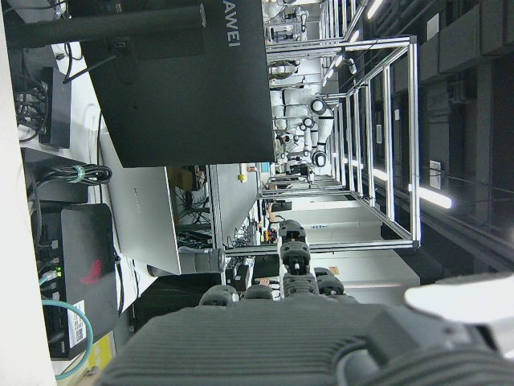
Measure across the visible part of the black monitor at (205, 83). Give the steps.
True size ~ 32.4 cm
Edges: (96, 93), (268, 78)
Size in pixels = sqrt((268 - 96)**2 + (93 - 78)**2) = 173 px
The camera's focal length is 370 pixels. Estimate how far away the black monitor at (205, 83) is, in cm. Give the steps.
Distance = focal length * true size / size in pixels = 370 * 32.4 / 173 = 69.3 cm
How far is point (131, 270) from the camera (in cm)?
94.7
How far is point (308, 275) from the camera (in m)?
0.199
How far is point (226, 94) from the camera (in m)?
0.647
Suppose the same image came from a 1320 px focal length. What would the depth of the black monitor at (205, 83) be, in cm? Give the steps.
Distance = focal length * true size / size in pixels = 1320 * 32.4 / 173 = 247.2 cm
